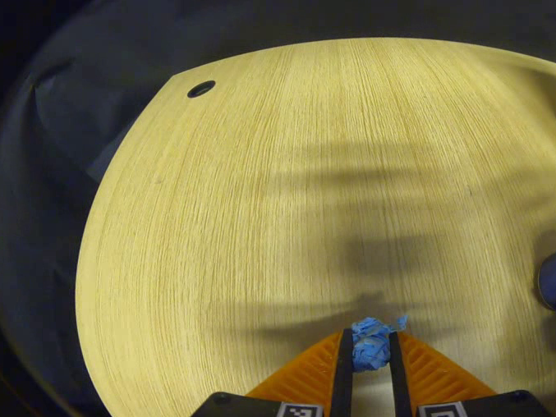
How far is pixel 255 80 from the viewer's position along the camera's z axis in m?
0.331

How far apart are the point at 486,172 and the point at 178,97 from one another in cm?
44.2

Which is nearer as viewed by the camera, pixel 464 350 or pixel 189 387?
pixel 464 350

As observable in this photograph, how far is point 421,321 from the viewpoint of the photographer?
0.139m

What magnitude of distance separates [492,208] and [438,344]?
13.0 centimetres

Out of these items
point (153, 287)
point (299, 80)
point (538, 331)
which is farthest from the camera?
point (299, 80)

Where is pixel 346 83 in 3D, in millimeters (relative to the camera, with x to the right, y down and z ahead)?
(69, -173, 279)

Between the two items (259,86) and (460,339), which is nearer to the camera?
(460,339)

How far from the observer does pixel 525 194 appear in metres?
0.152

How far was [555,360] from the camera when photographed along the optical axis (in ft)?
0.256

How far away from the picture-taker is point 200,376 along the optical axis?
16.9cm

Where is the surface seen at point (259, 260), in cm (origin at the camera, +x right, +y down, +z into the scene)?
(-1.6, 4.4, 19.7)

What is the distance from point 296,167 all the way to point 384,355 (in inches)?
7.13

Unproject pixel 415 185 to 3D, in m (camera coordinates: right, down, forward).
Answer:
(0.108, -0.023, 0.188)

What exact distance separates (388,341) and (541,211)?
0.189m

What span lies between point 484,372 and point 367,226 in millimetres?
154

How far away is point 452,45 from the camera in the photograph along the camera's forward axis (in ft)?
0.952

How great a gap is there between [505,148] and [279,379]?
0.919ft

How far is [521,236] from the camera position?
138 mm

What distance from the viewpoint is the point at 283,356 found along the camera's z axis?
15.7 centimetres

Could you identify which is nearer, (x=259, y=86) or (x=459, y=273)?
(x=459, y=273)

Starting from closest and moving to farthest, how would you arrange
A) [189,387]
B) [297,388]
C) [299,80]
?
1. [297,388]
2. [189,387]
3. [299,80]

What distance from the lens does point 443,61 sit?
0.270 metres
